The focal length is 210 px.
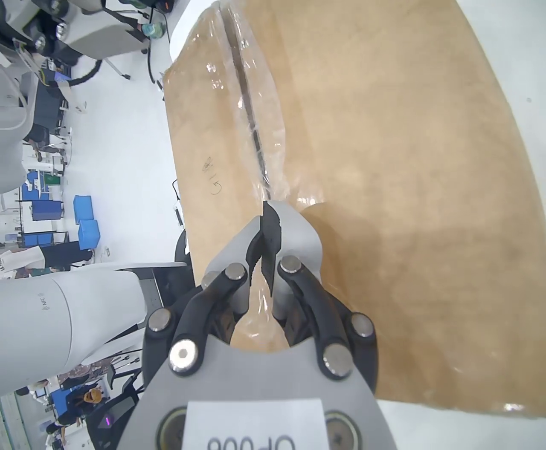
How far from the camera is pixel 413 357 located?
0.090 metres

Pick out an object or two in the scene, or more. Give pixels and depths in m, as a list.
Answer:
- box [384, 171]: 0.097 m
- tape [252, 111]: 0.151 m

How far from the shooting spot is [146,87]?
184.4cm

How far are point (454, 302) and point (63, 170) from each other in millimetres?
5654

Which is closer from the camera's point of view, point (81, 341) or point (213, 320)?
point (213, 320)

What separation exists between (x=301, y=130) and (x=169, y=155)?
5.964 ft

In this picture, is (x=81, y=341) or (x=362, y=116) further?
(x=81, y=341)

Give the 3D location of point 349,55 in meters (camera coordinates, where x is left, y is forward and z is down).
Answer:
(-0.045, 0.104, -0.087)

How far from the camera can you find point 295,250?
9.3 cm

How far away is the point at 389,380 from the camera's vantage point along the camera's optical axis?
97 millimetres

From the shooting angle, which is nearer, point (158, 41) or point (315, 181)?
point (315, 181)

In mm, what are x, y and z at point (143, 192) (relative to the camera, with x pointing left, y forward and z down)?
(1214, 2001, -237)

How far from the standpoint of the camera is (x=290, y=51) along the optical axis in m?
0.126

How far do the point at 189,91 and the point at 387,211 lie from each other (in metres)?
0.215

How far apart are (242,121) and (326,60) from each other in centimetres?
7.2

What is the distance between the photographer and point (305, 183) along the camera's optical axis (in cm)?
12.6

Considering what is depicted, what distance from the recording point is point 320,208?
0.120 meters

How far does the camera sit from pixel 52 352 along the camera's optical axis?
13.90 inches
